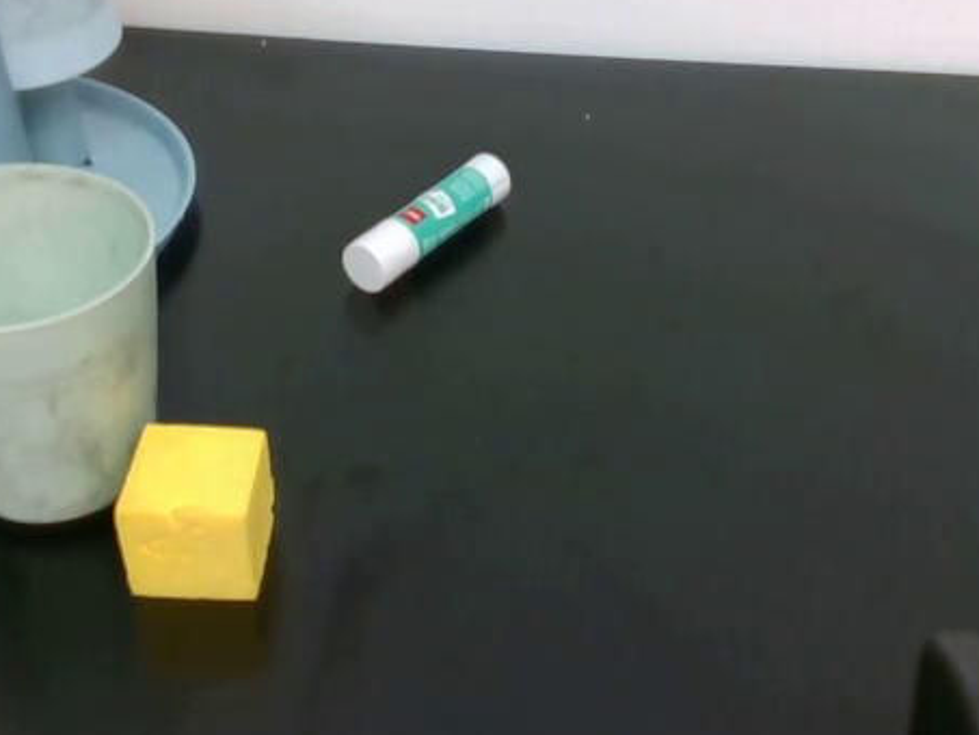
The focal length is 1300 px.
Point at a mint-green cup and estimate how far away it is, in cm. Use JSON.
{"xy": [14, 333], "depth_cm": 33.9}
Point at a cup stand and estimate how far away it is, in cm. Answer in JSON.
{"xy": [124, 154], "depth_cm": 53.9}
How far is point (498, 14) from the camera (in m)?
0.63
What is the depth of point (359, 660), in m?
0.36
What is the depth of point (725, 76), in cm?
62.1
